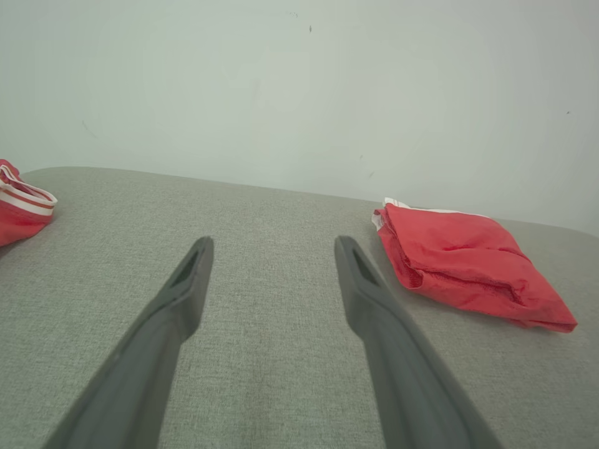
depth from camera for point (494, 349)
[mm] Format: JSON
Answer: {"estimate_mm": 261}
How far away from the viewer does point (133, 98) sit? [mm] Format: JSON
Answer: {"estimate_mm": 551}
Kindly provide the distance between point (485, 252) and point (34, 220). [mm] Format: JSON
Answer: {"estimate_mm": 452}
